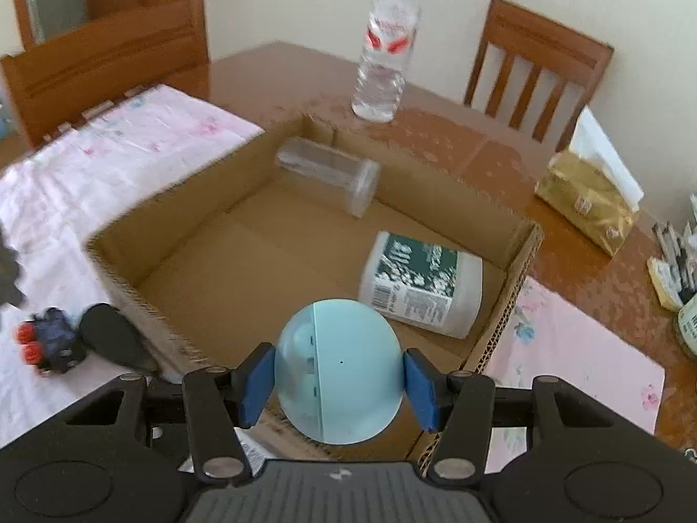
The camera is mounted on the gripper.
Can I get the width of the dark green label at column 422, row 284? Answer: about 5.5 cm
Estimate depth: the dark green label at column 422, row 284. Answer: about 26.5 cm
